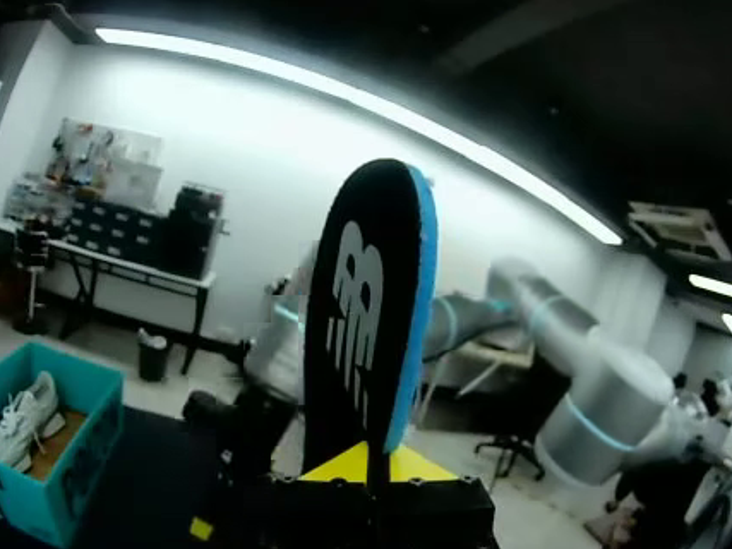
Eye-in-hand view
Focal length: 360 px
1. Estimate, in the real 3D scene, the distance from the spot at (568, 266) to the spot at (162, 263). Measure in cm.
Roughly 432.8 cm.
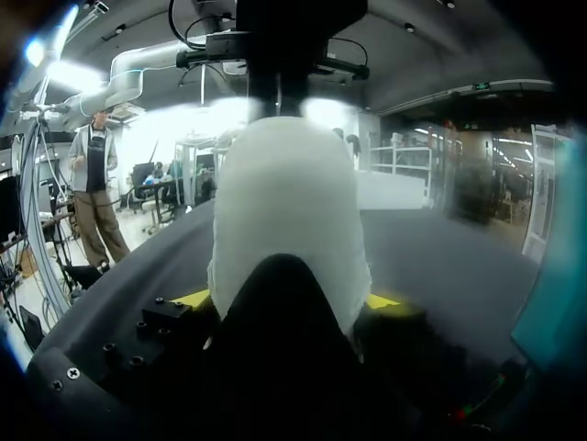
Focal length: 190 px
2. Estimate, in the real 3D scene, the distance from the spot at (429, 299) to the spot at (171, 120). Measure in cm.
Roughly 532.9 cm.
